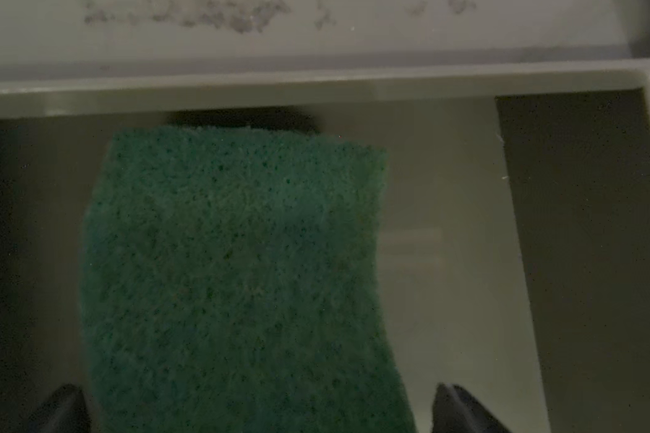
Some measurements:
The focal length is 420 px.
Relative to the jaws, the side-to-side position of the green sponge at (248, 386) is 4 millimeters to the left.
Aligning the fingers with the green sponge, as seen in the wrist camera, takes a vertical move of 11 millimeters up.
